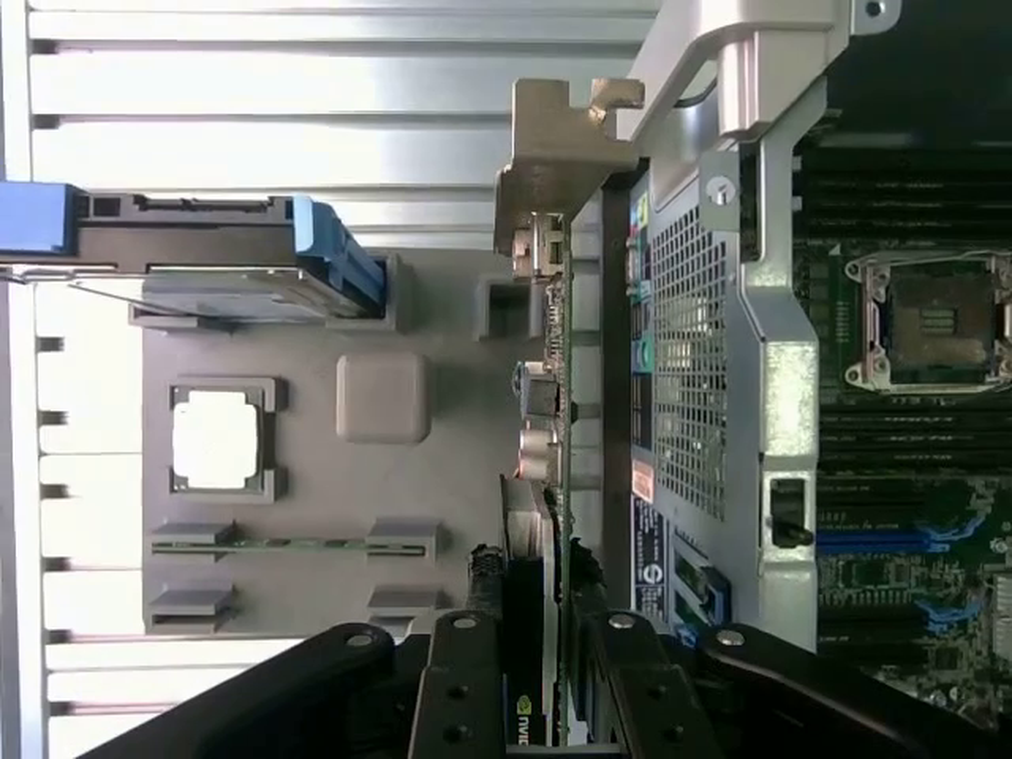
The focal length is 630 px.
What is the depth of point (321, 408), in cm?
33.5
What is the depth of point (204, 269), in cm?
18.7
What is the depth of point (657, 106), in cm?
23.3
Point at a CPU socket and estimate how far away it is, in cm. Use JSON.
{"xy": [936, 309], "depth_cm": 32.9}
